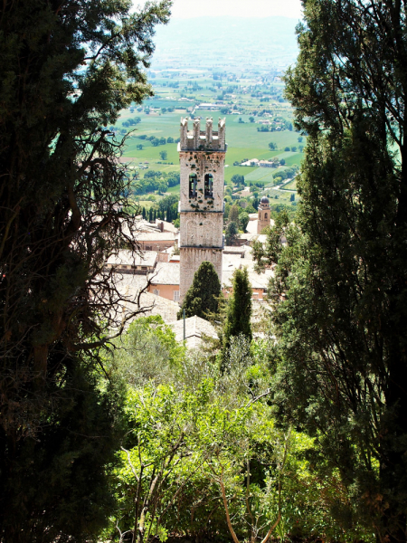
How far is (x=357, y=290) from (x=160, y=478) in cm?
323

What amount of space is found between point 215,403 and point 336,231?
2.98 metres

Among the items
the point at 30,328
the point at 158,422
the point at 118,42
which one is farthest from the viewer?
the point at 158,422

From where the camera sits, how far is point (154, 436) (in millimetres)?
8641

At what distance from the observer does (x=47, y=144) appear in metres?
5.33

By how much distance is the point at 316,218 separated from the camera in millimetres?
7297

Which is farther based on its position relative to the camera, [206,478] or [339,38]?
[206,478]

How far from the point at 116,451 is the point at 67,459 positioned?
4.34 ft

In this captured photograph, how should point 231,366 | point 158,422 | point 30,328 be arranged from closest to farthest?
1. point 30,328
2. point 158,422
3. point 231,366

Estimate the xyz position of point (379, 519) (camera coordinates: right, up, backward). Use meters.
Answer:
(1.78, -2.51, -5.92)

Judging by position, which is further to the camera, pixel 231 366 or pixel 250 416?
pixel 231 366

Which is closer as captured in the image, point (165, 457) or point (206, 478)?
point (165, 457)

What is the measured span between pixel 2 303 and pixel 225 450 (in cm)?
418

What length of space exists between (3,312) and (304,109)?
464 cm

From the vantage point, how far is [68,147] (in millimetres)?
5148

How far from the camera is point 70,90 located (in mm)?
5285

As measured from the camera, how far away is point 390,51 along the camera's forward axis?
663 centimetres

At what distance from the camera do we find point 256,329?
20.0 metres

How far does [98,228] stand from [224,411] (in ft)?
11.0

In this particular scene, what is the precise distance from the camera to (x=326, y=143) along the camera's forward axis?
295 inches

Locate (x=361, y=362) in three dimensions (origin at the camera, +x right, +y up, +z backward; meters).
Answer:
(1.81, -1.04, -6.72)

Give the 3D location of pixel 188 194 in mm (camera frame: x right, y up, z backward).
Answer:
(-807, 4180, -31609)

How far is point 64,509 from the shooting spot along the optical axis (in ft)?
17.6
